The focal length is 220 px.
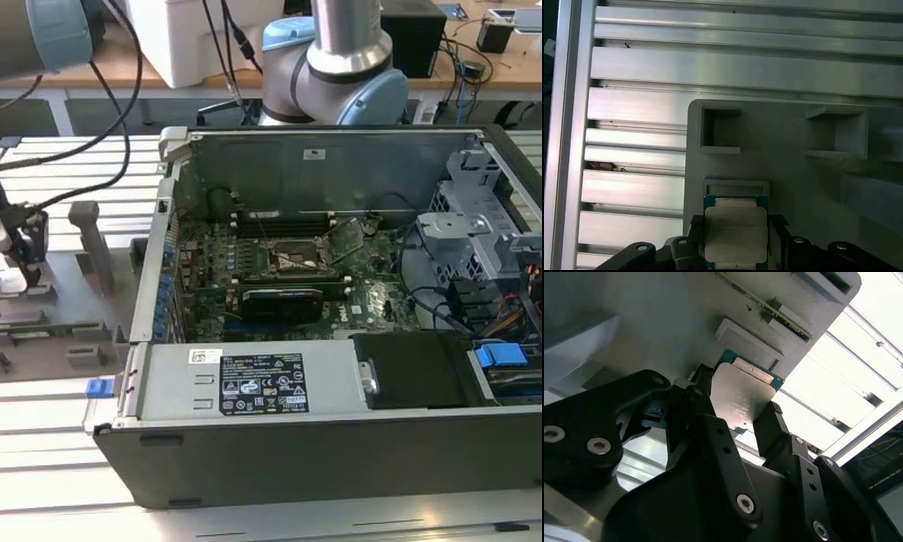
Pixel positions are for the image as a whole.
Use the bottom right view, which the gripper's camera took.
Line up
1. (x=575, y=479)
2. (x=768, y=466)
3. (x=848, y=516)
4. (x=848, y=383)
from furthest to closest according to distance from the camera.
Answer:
(x=848, y=383), (x=768, y=466), (x=848, y=516), (x=575, y=479)

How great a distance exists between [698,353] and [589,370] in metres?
0.096

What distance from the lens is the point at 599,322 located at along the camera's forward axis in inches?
5.74

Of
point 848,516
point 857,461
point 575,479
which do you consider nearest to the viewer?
point 575,479

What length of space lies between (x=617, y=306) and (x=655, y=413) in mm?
107

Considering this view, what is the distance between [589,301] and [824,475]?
0.193 meters

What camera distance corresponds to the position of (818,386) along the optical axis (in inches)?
8.21

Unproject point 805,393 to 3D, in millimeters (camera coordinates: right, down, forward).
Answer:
(79, -12, 212)

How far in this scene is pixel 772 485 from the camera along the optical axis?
86 millimetres

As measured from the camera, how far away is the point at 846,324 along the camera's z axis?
0.181 m

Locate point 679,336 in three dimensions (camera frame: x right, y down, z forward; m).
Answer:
(-0.034, -0.055, 0.176)

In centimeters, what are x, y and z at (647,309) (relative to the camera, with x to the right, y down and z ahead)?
(-5.6, -7.2, 16.5)

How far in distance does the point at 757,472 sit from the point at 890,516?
1.345 m

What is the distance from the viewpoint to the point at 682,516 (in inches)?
2.40

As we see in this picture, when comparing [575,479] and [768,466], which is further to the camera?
[768,466]

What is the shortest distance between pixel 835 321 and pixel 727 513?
17.8 cm

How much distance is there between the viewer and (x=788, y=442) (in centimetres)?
12.2

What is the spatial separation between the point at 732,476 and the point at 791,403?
0.534 feet

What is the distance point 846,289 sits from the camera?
0.140 meters

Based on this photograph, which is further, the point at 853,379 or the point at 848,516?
the point at 853,379

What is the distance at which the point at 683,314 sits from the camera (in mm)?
168

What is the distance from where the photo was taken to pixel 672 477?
7.1 cm
